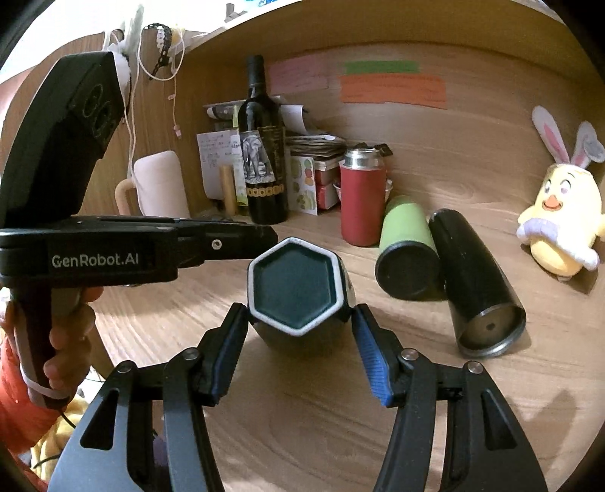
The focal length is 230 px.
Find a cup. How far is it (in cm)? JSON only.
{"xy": [301, 294], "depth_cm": 10.6}
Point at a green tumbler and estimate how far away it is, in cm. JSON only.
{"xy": [408, 267], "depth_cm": 20.1}
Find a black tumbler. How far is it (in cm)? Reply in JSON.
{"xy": [488, 313], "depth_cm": 11.7}
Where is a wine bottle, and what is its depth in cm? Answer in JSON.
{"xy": [259, 118], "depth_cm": 31.8}
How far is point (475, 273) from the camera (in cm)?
15.3
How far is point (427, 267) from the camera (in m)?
0.19
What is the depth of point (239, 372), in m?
0.16
